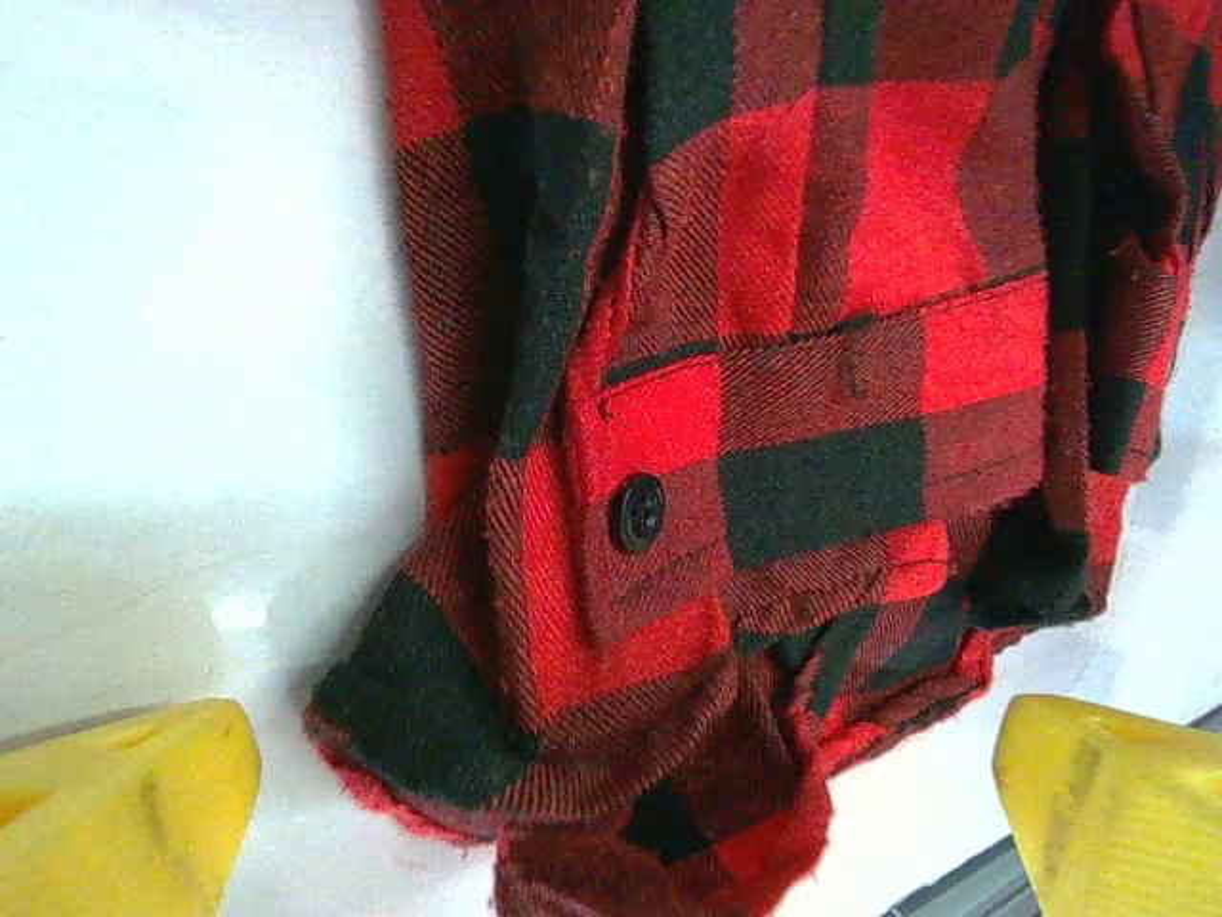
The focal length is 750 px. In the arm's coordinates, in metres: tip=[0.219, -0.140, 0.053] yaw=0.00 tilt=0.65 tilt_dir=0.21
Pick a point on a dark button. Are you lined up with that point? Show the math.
Dark button: pixel (638, 507)
Spot straight below the gripper: (563, 683)
Error right in the picture ≈ 0.016 m
Error up in the picture ≈ 0.022 m
Picture right, in the arm's axes = (cos(yaw), sin(yaw)) = (cos(0.00), sin(0.00)) = (1.000, 0.000)
Picture up, in the arm's axes = (-sin(yaw), cos(yaw)) = (0.000, 1.000)
Move = error right × picture right + error up × picture up = 0.016 × (1.000, 0.000) + 0.022 × (0.000, 1.000) = (0.016, 0.022) m
Target = tip + move = (0.219, -0.140) + (0.016, 0.022) = (0.235, -0.118) m
Distance to move = √(0.016² + 0.022²) = 0.027 m
Lined up (within 0.02 m)? 0.027 ≥ 0.02, so no
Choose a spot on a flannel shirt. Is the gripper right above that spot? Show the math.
Flannel shirt: pixel (799, 291)
Spot straight below the gripper: (563, 683)
Error right in the picture ≈ 0.047 m
Error up in the picture ≈ 0.050 m
Picture right, in the arm's axes = (cos(yaw), sin(yaw)) = (cos(0.00), sin(0.00)) = (1.000, 0.000)
Picture up, in the arm's axes = (-sin(yaw), cos(yaw)) = (0.000, 1.000)
Move = error right × picture right + error up × picture up = 0.047 × (1.000, 0.000) + 0.050 × (0.000, 1.000) = (0.047, 0.050) m
Target = tip + move = (0.219, -0.140) + (0.047, 0.050) = (0.266, -0.090) m
Distance to move = √(0.047² + 0.050²) = 0.069 m
Lined up (within 0.02 m)? 0.069 ≥ 0.02, so no
